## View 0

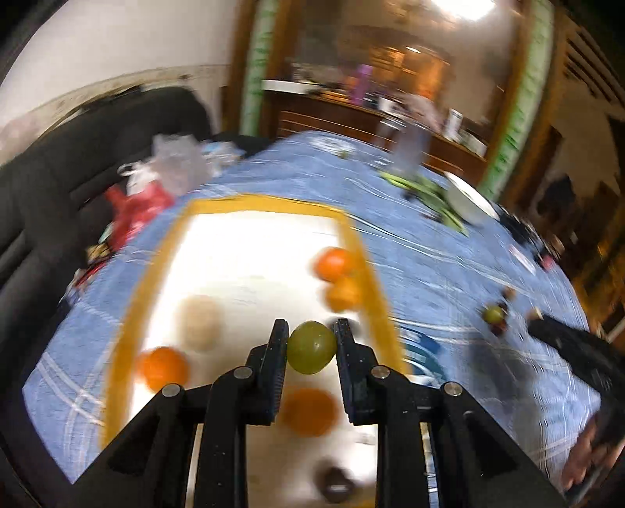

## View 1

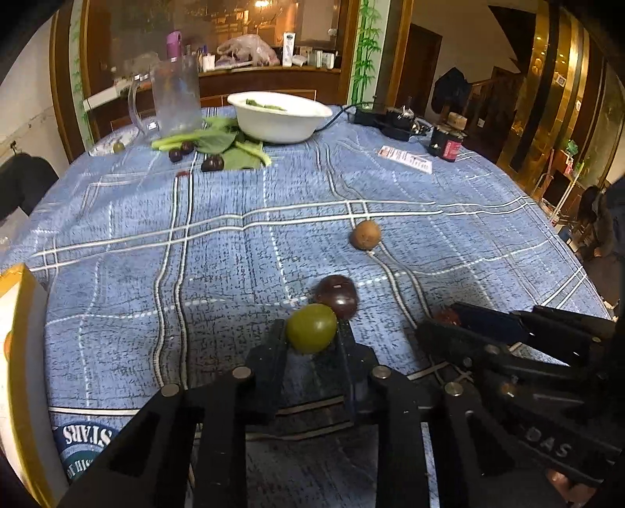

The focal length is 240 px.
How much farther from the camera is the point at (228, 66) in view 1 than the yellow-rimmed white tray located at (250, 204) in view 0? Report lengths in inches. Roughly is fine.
17
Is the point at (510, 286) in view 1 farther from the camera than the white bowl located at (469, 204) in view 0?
Nope.
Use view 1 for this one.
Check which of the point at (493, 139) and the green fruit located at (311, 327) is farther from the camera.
point at (493, 139)
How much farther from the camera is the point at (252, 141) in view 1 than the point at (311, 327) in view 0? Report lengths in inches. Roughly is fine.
7
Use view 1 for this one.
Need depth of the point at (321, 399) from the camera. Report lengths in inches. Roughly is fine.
4
